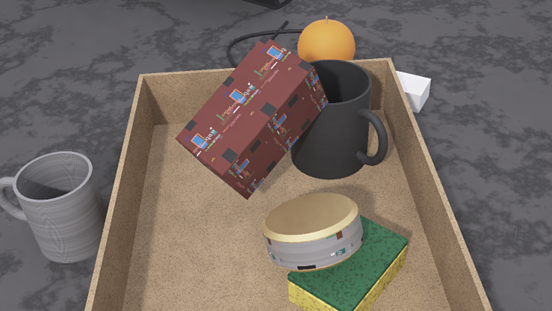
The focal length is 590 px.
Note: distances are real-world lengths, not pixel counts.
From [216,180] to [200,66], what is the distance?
0.255m

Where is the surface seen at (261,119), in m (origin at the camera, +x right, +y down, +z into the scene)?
(-0.013, -0.032, 0.511)

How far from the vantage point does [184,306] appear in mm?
526

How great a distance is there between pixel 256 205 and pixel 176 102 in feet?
0.603

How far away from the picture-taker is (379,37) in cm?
89.4

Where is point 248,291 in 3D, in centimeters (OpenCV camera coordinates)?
(-2.5, 12.4, 53.5)

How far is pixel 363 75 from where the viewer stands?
2.070ft

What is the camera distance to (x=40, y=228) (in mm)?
547

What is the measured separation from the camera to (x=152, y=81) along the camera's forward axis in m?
0.699

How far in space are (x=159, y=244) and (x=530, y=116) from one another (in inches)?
18.67

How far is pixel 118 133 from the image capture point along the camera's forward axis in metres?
0.735

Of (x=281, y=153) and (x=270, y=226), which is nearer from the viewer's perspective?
(x=270, y=226)

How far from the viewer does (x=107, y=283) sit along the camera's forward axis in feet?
1.596

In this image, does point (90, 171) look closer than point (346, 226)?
No

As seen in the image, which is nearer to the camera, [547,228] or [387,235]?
[387,235]

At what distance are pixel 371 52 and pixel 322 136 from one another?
29.7 centimetres

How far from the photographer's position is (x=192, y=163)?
2.227ft
